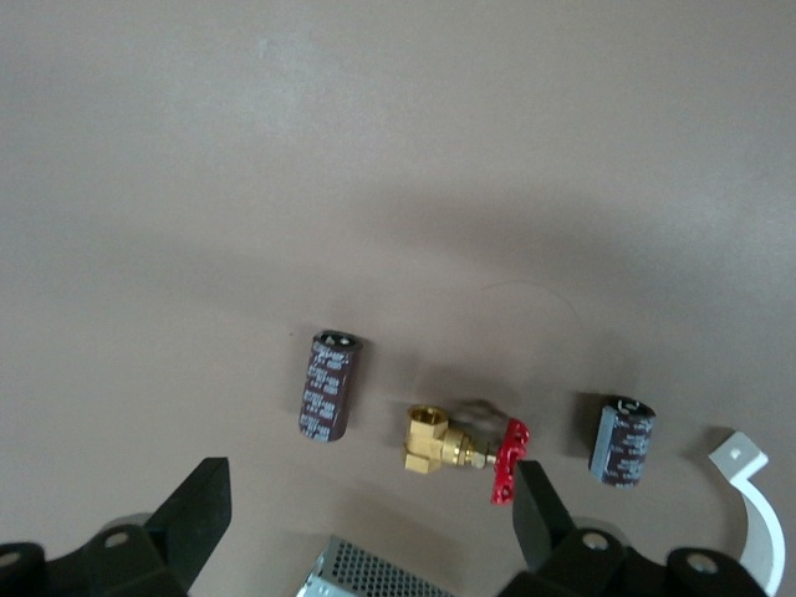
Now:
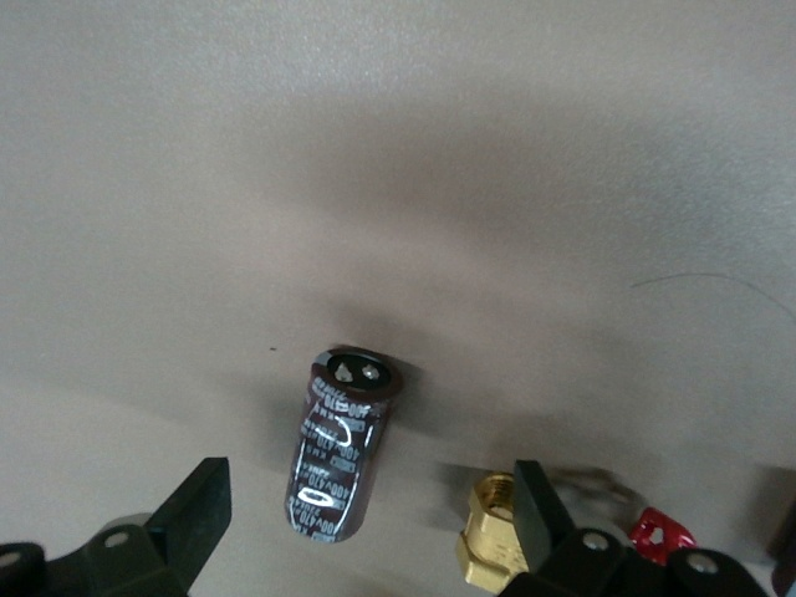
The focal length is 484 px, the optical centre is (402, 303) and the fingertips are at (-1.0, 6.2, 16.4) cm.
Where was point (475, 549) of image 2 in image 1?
[410, 446]
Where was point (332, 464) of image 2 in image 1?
[325, 390]
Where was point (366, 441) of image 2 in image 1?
[343, 376]
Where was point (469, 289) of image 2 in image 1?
[396, 293]
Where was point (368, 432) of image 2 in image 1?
[344, 370]
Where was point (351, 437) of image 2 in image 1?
[334, 373]
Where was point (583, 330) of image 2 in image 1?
[461, 315]
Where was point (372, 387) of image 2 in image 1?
[345, 346]
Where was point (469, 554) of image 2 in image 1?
[407, 450]
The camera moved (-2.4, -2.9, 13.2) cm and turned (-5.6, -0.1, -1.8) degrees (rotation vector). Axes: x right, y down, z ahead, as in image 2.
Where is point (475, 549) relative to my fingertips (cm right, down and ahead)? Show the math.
In image 1: (410, 446)
Lens distortion: small
Corrected for the turn = (410, 446) rotated by (5.6, 0.1, 1.8) degrees = (407, 396)
Shift in y = 396 − 549 = -153 px
Pixels from centre = 396 − 303 = 93 px
Depth = (focal length × move down − pixels from centre × move ahead) / shift = (484 × (-2.9) − 93 × 13.2) / (-153) = (-1403.6 − 1227.6) / (-153) = -2631.2 / (-153) = 17.2 cm
Right of the camera = (x − centre x) × depth / focal length = (475 − 402) × 17.2 / 484 = 2.6 cm
Down from the camera = (y − centre y) × depth / focal length = (549 − 303) × 17.2 / 484 = 8.7 cm
From the fingertips = (right, down, depth) − fingertips = (2.6, 8.7, 17.2) − (-1.0, 6.2, 16.4) = (3.6, 2.5, 0.8) cm
Between the fingers? no
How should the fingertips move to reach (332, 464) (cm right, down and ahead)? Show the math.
In image 1: (325, 390)
Lens distortion: small
Corrected for the turn = (325, 390) rotated by (5.6, 0.1, 1.8) degrees = (325, 339)
Shift in y = 339 − 464 = -125 px
Pixels from centre = 339 − 303 = 36 px
Depth = (focal length × move down − pixels from centre × move ahead) / shift = (484 × (-2.9) − 36 × 13.2) / (-125) = (-1403.6 − 475.2) / (-125) = -1878.8 / (-125) = 15.0 cm
Right of the camera = (x − centre x) × depth / focal length = (332 − 402) × 15.0 / 484 = -2.2 cm
Down from the camera = (y − centre y) × depth / focal length = (464 − 303) × 15.0 / 484 = 5.0 cm
From the fingertips = (right, down, depth) − fingertips = (-2.2, 5.0, 15.0) − (-1.0, 6.2, 16.4) = (-1.2, -1.2, -1.4) cm
Between the fingers? maybe
